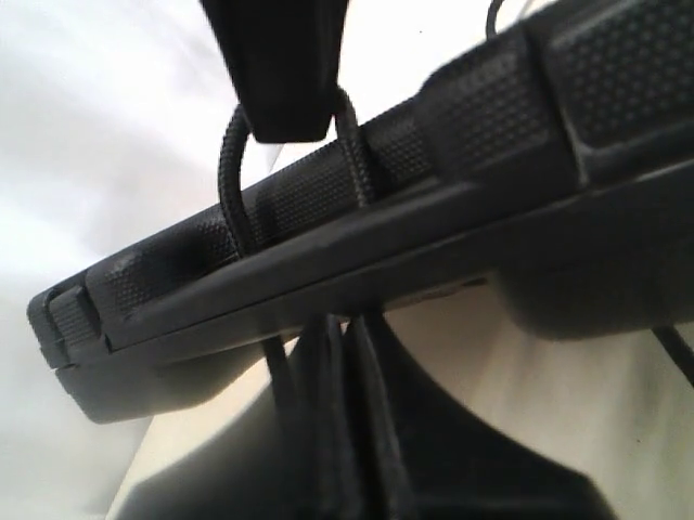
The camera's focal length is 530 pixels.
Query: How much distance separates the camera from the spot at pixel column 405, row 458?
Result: 6.2 cm.
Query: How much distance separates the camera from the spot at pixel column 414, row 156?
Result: 11.3 cm.
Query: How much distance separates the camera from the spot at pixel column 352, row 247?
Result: 11.0 cm.
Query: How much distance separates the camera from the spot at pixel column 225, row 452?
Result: 6.6 cm.
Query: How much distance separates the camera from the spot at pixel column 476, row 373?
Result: 25.7 cm.
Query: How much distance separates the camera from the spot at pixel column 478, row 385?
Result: 25.4 cm.
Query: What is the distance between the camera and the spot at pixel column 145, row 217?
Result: 42.9 cm.
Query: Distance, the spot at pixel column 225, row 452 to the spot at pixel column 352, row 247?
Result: 5.3 cm.
